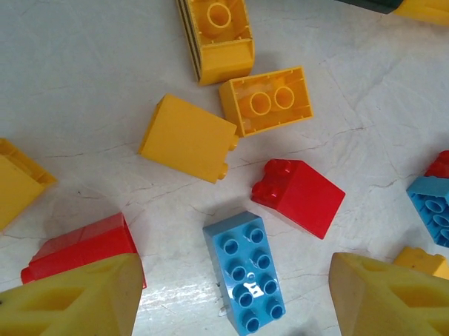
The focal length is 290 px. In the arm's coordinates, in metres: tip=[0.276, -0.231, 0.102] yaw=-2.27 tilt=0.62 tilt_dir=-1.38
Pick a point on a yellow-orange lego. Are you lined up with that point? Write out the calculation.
Yellow-orange lego: pixel (187, 139)
Going straight down, the gripper lands at: (176, 222)
Gap right in the image ≈ -0.002 m
Gap up in the image ≈ 0.046 m
Image right, in the arm's axes = (cos(yaw), sin(yaw)) = (cos(-2.27), sin(-2.27)) = (-0.644, -0.765)
Image up, in the arm's axes = (-sin(yaw), cos(yaw)) = (0.765, -0.644)
Move = gap right * image right + gap up * image up = -0.002 * (-0.644, -0.765) + 0.046 * (0.765, -0.644) = (0.036, -0.028) m
Target = tip + move = (0.276, -0.231) + (0.036, -0.028) = (0.312, -0.259) m
Distance to move = sqrt(0.036^2 + (-0.028)^2) = 0.046 m
Lined up (within 0.02 m)? 0.046 >= 0.02, so no
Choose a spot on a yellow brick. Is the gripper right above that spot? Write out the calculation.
Yellow brick: pixel (24, 180)
Going straight down, the gripper lands at: (176, 222)
Gap right in the image ≈ -0.068 m
Gap up in the image ≈ 0.028 m
Image right, in the arm's axes = (cos(yaw), sin(yaw)) = (cos(-2.27), sin(-2.27)) = (-0.644, -0.765)
Image up, in the arm's axes = (-sin(yaw), cos(yaw)) = (0.765, -0.644)
Move = gap right * image right + gap up * image up = -0.068 * (-0.644, -0.765) + 0.028 * (0.765, -0.644) = (0.065, 0.034) m
Target = tip + move = (0.276, -0.231) + (0.065, 0.034) = (0.341, -0.197) m
Distance to move = sqrt(0.065^2 + 0.034^2) = 0.073 m
Lined up (within 0.02 m)? 0.073 >= 0.02, so no
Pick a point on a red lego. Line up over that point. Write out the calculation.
Red lego: pixel (292, 188)
Going straight down, the gripper lands at: (176, 222)
Gap right in the image ≈ 0.057 m
Gap up in the image ≈ 0.019 m
Image right, in the arm's axes = (cos(yaw), sin(yaw)) = (cos(-2.27), sin(-2.27)) = (-0.644, -0.765)
Image up, in the arm's axes = (-sin(yaw), cos(yaw)) = (0.765, -0.644)
Move = gap right * image right + gap up * image up = 0.057 * (-0.644, -0.765) + 0.019 * (0.765, -0.644) = (-0.022, -0.056) m
Target = tip + move = (0.276, -0.231) + (-0.022, -0.056) = (0.254, -0.287) m
Distance to move = sqrt((-0.022)^2 + (-0.056)^2) = 0.060 m
Lined up before the move (within 0.02 m)? 0.060 >= 0.02, so no
